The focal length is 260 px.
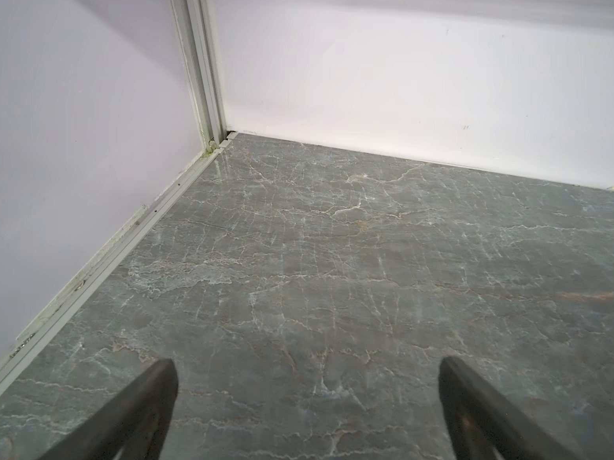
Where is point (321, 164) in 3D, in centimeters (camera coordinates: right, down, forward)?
(2.0, -8.9, 38.1)

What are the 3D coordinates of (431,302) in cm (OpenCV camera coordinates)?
(10.7, 5.9, 23.5)

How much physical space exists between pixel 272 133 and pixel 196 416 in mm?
400

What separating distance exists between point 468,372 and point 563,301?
236mm

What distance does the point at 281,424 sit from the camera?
17.0 cm

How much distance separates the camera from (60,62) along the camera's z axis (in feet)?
0.755

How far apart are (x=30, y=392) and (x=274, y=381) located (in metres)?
0.163

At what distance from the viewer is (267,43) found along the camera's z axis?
0.381 meters

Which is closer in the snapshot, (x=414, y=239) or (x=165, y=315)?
(x=165, y=315)

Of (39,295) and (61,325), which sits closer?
(61,325)

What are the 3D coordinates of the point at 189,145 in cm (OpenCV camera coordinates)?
(-18.6, -12.5, 40.9)

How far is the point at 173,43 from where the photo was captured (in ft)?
1.177

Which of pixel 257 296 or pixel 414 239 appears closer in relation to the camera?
pixel 257 296

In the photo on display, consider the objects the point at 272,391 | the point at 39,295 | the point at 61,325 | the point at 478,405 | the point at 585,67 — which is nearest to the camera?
the point at 478,405

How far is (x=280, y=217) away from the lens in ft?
0.991

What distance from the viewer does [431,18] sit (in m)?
0.327

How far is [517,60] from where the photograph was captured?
334 mm

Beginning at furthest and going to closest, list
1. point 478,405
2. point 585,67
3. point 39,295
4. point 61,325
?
point 585,67 → point 39,295 → point 61,325 → point 478,405

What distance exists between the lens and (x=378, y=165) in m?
0.383

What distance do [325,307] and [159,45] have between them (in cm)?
37.1

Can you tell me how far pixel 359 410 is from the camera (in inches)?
6.99

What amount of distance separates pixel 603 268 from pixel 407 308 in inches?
8.34

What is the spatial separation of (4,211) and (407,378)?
0.331 m
